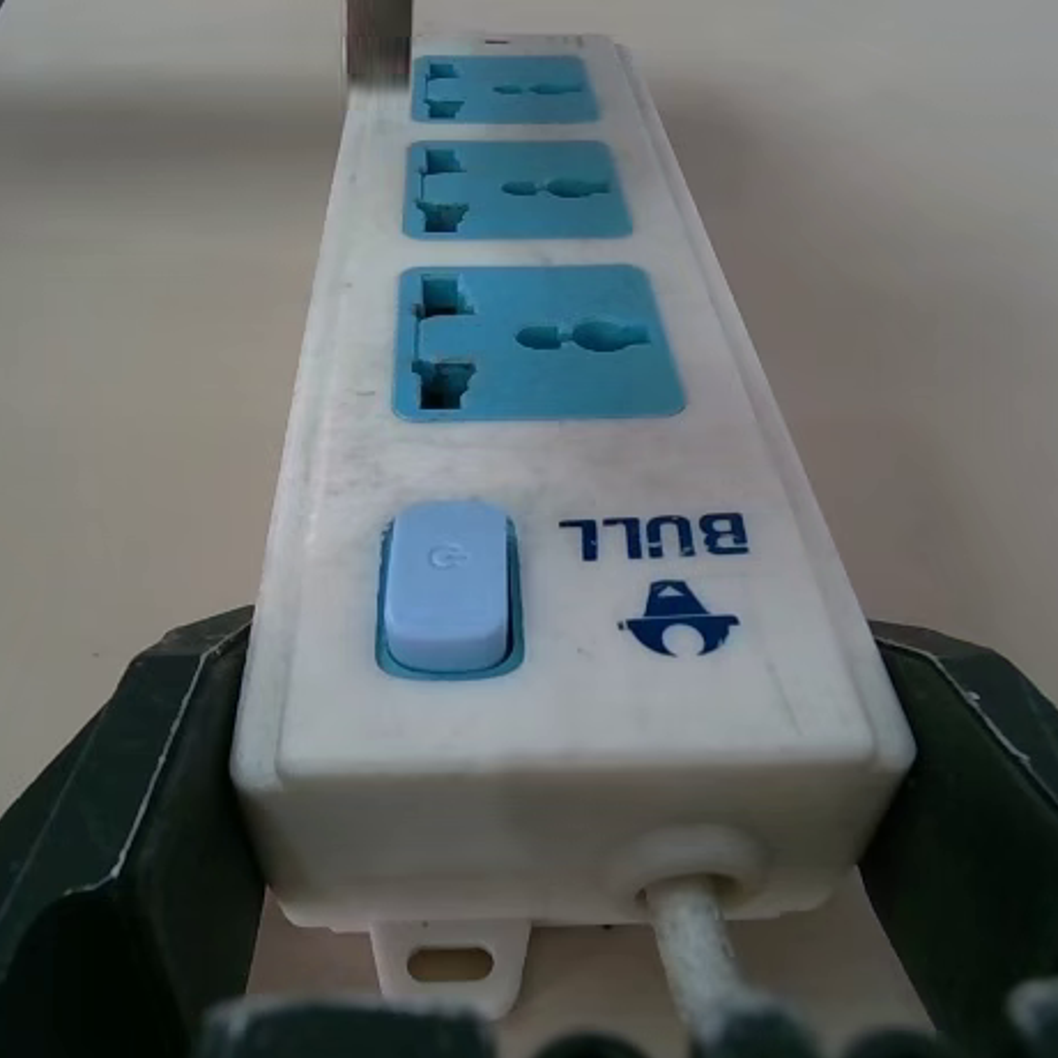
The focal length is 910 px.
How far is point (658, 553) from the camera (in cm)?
8.1
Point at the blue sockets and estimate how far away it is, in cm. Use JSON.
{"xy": [543, 343], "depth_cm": 10.9}
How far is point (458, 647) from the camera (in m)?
0.072
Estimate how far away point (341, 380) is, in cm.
10.1
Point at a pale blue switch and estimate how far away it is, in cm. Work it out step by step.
Pixel: (445, 587)
Edges: (380, 589), (516, 589)
Span in the image = 516 - 380 = 136 px
Real span ≈ 1.1 cm
Depth = focal length * real span / span in the image = 910 * 1.1 / 136 = 7.4 cm
